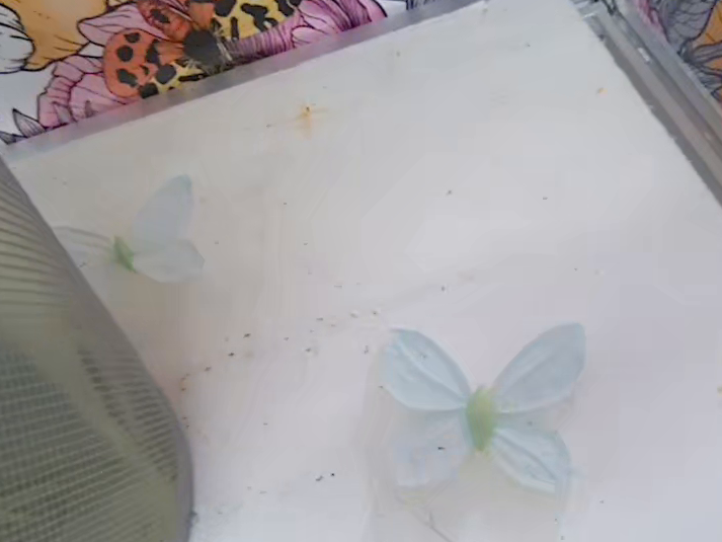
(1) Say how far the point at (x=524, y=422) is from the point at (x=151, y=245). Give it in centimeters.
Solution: 25.2
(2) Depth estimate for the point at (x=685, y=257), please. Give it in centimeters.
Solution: 36.7
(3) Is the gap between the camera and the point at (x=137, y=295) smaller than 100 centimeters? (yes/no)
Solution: yes
